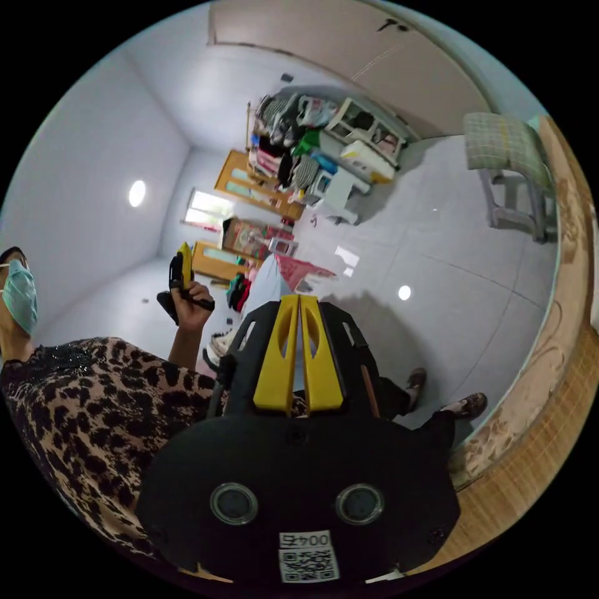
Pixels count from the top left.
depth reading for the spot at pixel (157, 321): 2.33 m
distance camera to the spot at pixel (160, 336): 2.11 m
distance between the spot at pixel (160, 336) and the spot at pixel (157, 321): 0.38 m
